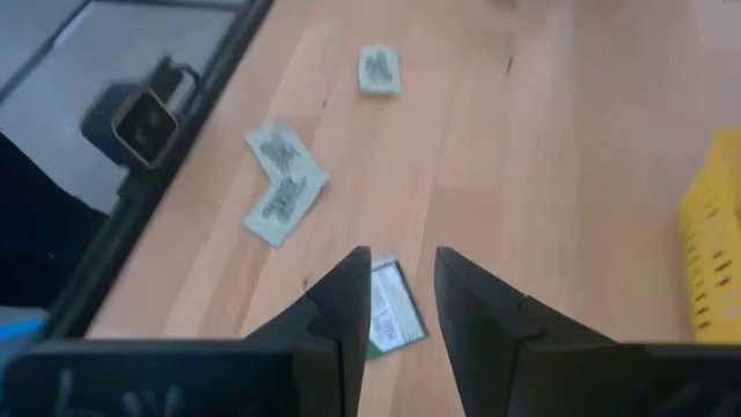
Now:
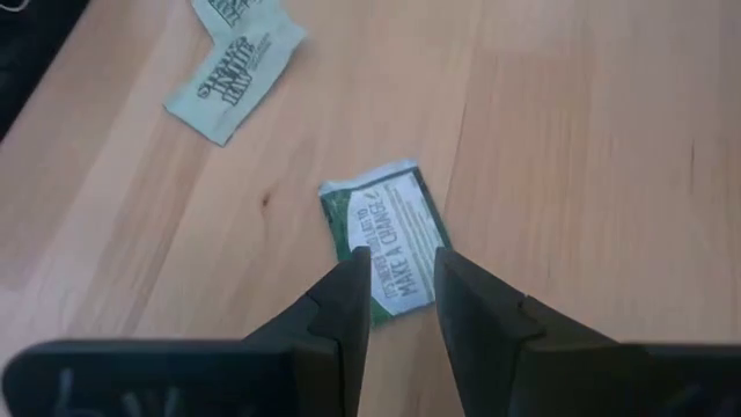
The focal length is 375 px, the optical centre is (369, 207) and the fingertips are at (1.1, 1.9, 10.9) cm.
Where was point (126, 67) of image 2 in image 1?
[215, 197]
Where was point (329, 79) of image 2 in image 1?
[343, 205]
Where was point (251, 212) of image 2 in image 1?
[297, 290]
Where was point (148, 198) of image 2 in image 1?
[232, 283]
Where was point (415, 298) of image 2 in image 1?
[397, 341]
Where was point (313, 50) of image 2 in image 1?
[333, 187]
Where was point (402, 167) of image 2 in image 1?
[388, 260]
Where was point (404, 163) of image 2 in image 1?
[390, 258]
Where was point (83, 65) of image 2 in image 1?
[187, 196]
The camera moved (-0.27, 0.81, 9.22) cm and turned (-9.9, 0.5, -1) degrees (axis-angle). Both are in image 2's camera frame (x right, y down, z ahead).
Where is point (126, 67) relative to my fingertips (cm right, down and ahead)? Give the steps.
Same point in image 1: (215, 197)
Lens distortion: small
Corrected for the turn = (215, 197) rotated by (9.9, -0.5, 1) degrees = (209, 128)
Disparity in x = 209 − 126 = 83 px
Pixels from centre = 209 − 369 = -160 px
Depth = (focal length × move right − pixels from centre × move ahead) ÷ disparity = (375 × (-0.27) − (-160) × 9.22) ÷ 83 = (-101.25 − (-1475.2)) ÷ 83 = 1373.95 ÷ 83 = 16.6 cm
Right of the camera ≈ -10.9 cm
Down from the camera ≈ -6.3 cm
Offset = (right, down, depth) − fingertips = (-10.9, -6.3, 16.6) − (1.1, 1.9, 10.9) = (-12.0, -8.2, 5.7) cm
Would closing now pinch that exact spot? no
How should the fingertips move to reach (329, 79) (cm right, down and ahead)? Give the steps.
Same point in image 1: (343, 205)
Lens distortion: small
Corrected for the turn = (343, 205) rotated by (9.9, -0.5, 1) degrees = (340, 139)
Disparity in y = 139 − 79 = 60 px
Pixels from centre = 139 − 207 = -68 px
Depth = (focal length × move down − pixels from centre × move ahead) ÷ disparity = (375 × 0.81 − (-68) × 9.22) ÷ 60 = (303.75 − (-626.96)) ÷ 60 = 930.71 ÷ 60 = 15.5 cm
Right of the camera = (x − centre x) × depth ÷ focal length = (329 − 369) × 15.5 ÷ 375 = -1.7 cm
Down from the camera = (y − centre y) × depth ÷ focal length = (79 − 207) × 15.5 ÷ 375 = -5.3 cm
Offset = (right, down, depth) − fingertips = (-1.7, -5.3, 15.5) − (1.1, 1.9, 10.9) = (-2.8, -7.2, 4.6) cm
Would closing now pinch that exact spot? no
